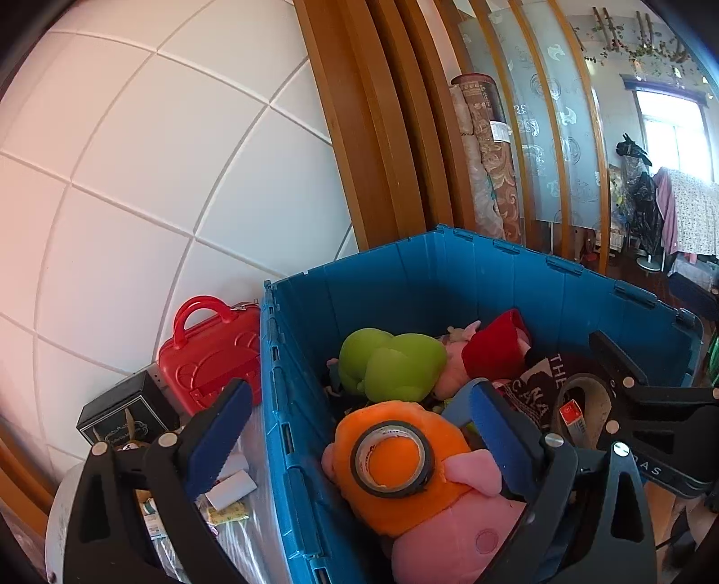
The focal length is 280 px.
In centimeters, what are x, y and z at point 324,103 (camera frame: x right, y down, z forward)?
(-9.3, -55.2, 61.1)

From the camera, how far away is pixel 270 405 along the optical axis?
0.21 meters

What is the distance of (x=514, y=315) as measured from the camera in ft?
1.30

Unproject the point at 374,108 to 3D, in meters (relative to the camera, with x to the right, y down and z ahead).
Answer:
(0.046, -0.553, 0.639)

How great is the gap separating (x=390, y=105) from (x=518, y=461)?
33.12 inches

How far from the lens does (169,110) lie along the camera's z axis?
45.2 cm

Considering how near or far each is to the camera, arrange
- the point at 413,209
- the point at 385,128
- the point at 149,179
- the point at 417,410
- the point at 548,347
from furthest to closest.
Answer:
the point at 413,209 > the point at 385,128 > the point at 149,179 > the point at 548,347 > the point at 417,410

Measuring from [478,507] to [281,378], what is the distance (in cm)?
19.9

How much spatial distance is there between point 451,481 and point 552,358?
23.5 centimetres

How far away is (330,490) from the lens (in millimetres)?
164

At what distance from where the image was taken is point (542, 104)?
0.81m

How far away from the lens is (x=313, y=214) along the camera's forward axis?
30.43 inches

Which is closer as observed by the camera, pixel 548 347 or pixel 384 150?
pixel 548 347

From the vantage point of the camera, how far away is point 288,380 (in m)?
0.25

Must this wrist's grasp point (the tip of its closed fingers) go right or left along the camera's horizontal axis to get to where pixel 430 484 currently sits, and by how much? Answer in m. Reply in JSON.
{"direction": "right", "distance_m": 0.048}

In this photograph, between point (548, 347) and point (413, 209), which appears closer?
point (548, 347)

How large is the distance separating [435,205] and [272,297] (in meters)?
0.62

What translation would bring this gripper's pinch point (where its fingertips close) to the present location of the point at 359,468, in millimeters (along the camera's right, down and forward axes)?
(1, 75, 31)

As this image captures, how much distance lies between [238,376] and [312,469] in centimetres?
48.4

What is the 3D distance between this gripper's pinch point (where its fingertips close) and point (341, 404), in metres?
0.46

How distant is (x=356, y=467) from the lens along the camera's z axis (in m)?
0.16

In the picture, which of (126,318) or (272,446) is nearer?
(272,446)

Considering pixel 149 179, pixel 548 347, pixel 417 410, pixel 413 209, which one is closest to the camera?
pixel 417 410

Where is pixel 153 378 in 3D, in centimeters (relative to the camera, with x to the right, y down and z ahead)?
(-56.7, 20.6, 59.5)

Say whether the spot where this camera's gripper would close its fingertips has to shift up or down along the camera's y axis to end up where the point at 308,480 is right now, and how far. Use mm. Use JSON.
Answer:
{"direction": "down", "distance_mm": 76}

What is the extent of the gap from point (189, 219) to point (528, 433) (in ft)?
2.46

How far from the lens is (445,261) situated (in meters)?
0.58
